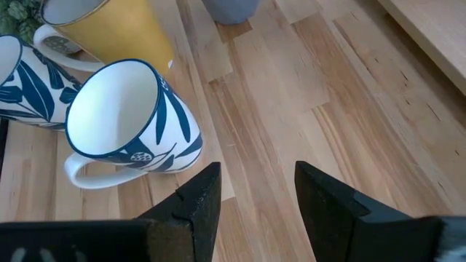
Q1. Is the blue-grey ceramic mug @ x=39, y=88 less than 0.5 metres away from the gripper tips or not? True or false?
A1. true

